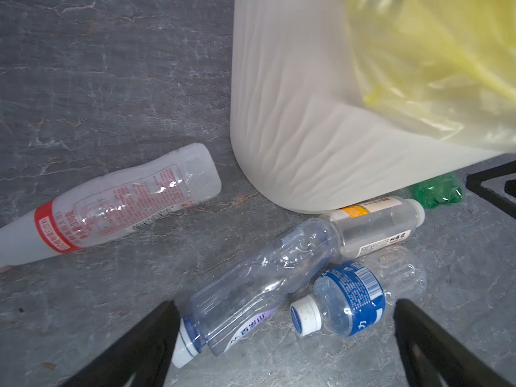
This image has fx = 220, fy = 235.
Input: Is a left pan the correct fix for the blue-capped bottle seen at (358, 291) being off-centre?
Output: No.
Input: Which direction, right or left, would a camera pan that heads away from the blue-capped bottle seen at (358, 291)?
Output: Left.
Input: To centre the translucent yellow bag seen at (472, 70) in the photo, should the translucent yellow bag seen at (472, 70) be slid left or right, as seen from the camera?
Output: Left.
